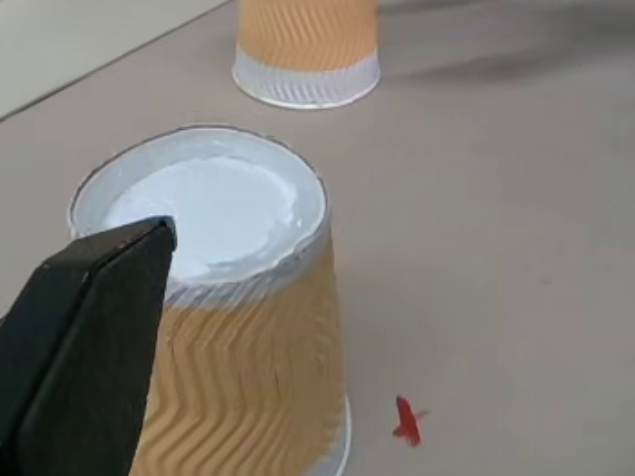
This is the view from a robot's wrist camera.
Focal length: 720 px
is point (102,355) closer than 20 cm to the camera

Yes

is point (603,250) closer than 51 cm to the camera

Yes

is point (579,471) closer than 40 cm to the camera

Yes

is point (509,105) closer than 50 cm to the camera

Yes

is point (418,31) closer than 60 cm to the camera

Yes

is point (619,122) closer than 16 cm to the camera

No

